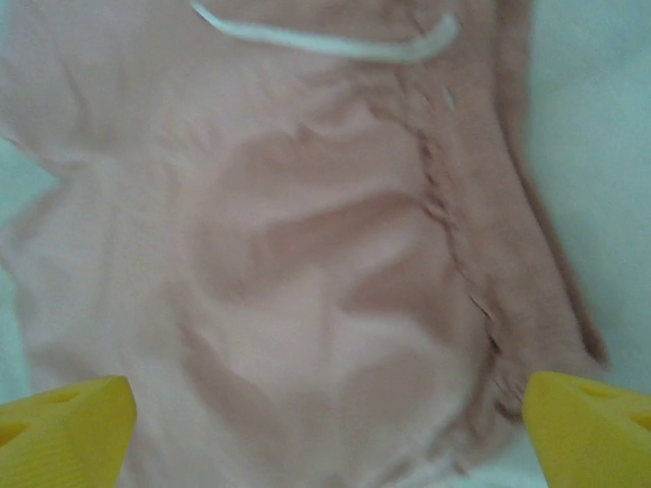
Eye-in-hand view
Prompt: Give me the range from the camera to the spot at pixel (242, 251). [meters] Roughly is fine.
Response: 0.28

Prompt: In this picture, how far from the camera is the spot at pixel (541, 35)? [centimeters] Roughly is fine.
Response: 18

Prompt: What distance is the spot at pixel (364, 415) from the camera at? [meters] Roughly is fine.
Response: 0.23

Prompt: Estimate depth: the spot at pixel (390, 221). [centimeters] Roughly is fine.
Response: 22

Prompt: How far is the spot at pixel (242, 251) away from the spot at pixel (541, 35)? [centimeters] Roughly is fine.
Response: 21

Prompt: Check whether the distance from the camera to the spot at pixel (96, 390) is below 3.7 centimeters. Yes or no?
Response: no

